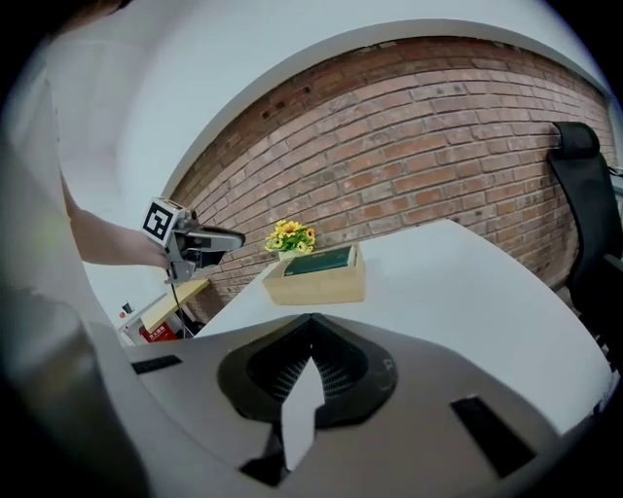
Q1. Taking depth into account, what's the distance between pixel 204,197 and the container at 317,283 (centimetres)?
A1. Best guess: 87.9 centimeters.

